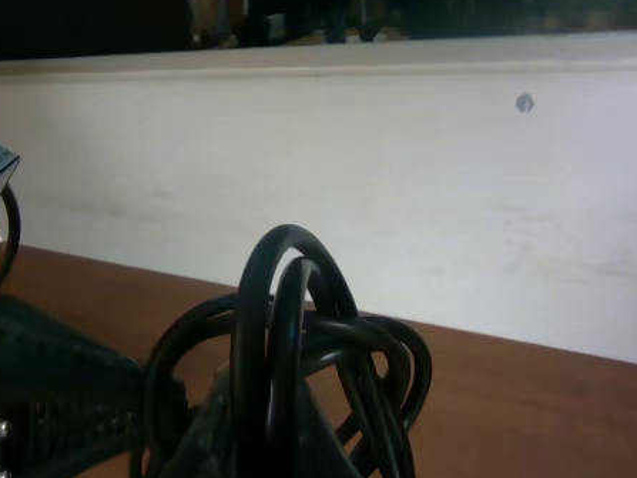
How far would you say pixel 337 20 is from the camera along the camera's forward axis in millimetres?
619

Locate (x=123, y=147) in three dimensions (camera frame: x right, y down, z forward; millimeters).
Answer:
(-329, -154, 747)

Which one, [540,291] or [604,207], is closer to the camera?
[604,207]

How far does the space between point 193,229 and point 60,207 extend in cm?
31.8

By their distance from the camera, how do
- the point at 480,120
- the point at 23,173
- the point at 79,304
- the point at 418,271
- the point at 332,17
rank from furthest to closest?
the point at 23,173 → the point at 79,304 → the point at 418,271 → the point at 332,17 → the point at 480,120

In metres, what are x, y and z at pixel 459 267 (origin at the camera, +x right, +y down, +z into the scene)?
(0.190, 0.039, 0.653)

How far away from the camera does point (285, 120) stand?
0.627 meters

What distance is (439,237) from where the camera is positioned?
2.100 feet

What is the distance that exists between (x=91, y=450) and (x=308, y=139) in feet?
1.713

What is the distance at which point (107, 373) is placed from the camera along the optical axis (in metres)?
0.158

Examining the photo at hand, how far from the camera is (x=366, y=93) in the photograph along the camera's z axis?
1.881 feet

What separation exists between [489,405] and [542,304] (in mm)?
155

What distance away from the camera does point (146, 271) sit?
876mm

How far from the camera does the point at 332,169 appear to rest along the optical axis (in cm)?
64.1

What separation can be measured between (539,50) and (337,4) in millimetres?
255

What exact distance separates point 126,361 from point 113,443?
1.12 inches

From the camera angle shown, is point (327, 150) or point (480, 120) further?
point (327, 150)

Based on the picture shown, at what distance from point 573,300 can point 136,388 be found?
0.607 m

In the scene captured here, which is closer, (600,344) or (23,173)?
(600,344)

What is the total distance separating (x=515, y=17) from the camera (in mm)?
554

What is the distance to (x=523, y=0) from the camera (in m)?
0.545

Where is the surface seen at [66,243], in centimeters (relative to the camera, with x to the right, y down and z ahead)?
(-53.6, 0.9, 93.2)

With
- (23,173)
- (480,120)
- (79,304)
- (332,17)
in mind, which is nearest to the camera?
(480,120)
